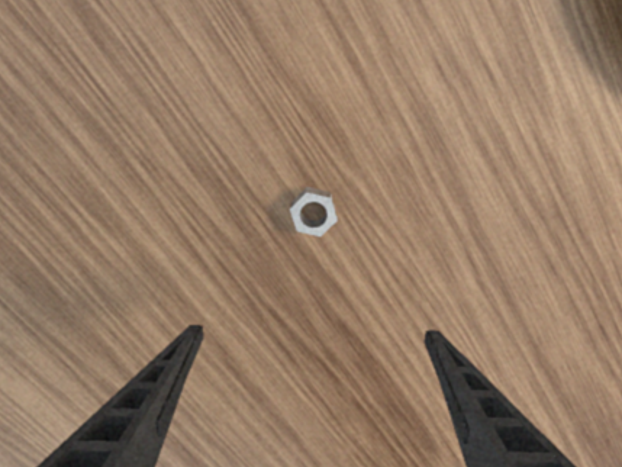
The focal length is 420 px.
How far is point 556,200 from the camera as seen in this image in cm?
19.6

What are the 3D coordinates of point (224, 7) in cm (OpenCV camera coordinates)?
(-3.5, -9.1, 16.9)

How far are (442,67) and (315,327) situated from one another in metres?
0.140

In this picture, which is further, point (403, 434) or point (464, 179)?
point (403, 434)

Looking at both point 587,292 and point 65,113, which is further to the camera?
point 587,292

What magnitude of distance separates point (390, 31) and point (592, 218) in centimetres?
12.9

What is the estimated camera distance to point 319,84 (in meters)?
0.179

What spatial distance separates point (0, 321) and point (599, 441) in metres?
0.352

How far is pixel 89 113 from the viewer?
185 millimetres

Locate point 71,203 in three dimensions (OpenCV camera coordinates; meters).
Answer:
(-0.116, -0.014, 0.201)

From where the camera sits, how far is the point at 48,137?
0.621 feet

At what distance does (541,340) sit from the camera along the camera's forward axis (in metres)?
0.225

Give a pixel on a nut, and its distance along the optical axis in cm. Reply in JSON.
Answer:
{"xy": [308, 224], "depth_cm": 19.6}

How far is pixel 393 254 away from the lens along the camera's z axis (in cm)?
20.8

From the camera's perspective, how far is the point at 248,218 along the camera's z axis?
20.2 centimetres

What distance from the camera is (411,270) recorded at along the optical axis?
0.692 feet

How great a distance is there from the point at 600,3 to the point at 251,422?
268 millimetres
